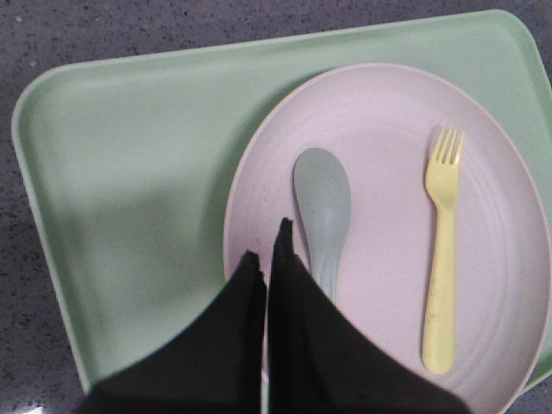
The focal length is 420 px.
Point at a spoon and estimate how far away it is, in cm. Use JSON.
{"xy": [321, 183], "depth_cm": 24.8}
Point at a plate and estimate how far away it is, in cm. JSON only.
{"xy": [374, 114], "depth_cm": 28.1}
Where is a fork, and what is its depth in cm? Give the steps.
Pixel: (442, 172)
Edge pixels: (435, 373), (445, 128)
Span in the image = √((445 - 435)² + (373 - 128)²) = 245 px
Actual span ≈ 16.2 cm
Depth = focal length · actual span / span in the image = 420 · 16.2 / 245 = 27.8 cm
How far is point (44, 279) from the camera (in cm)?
20.7
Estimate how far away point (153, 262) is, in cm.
22.2
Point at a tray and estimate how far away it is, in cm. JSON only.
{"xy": [131, 144], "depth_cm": 22.8}
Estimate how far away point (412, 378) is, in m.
0.066
